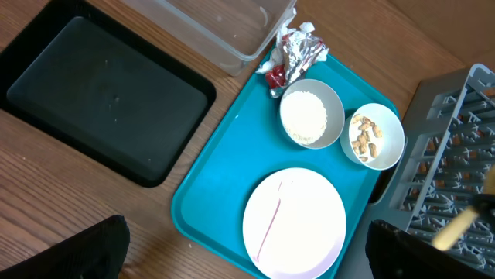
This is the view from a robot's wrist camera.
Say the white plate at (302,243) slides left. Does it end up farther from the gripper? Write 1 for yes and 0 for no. 0
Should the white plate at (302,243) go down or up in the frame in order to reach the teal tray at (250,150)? up
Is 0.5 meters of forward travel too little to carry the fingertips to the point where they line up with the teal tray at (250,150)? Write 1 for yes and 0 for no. 0
